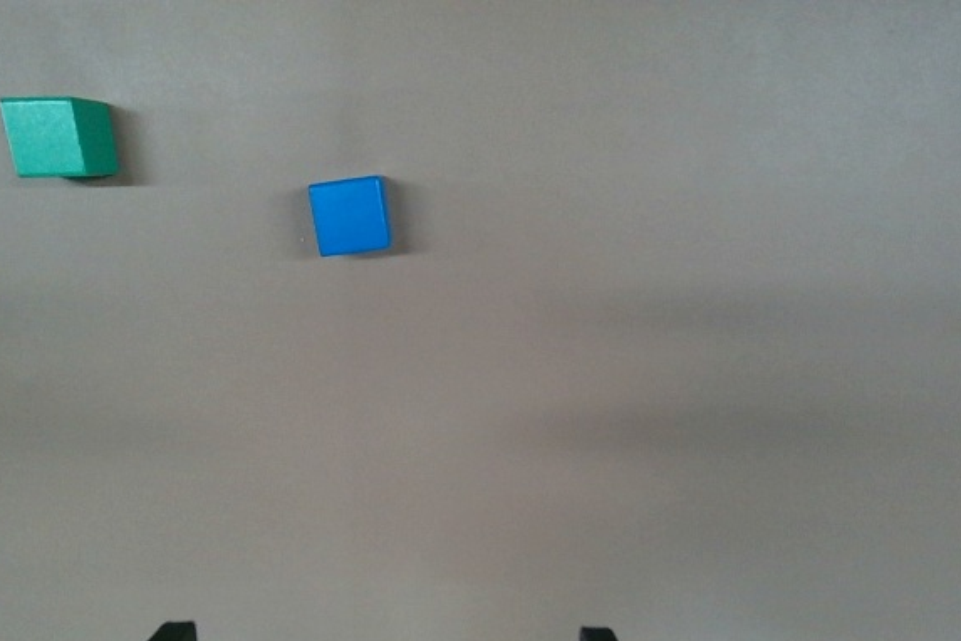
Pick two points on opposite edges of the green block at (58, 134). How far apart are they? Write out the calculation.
Physical span: about 4.9 cm
Edge pixels: (58, 98), (58, 175)
Span in the image = 175 - 98 = 77 px
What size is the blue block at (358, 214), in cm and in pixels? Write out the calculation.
Physical span: about 5.2 cm
Edge pixels: (313, 222), (386, 210)
Span in the image = sqrt((386 - 313)^2 + (222 - 210)^2) = 74 px
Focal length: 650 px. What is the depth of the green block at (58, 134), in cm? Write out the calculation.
Depth = focal length * physical span / span in the image = 650 * 4.9 / 77 = 41.4 cm
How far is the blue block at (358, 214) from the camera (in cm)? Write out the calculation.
Depth = focal length * physical span / span in the image = 650 * 5.2 / 74 = 45.7 cm
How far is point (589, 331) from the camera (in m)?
0.529
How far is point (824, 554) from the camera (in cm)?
60.3
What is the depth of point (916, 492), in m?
0.580
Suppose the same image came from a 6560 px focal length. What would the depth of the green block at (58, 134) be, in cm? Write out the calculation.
Depth = focal length * physical span / span in the image = 6560 * 4.9 / 77 = 417.5 cm
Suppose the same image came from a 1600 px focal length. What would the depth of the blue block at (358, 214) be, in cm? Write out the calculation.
Depth = focal length * physical span / span in the image = 1600 * 5.2 / 74 = 112.4 cm
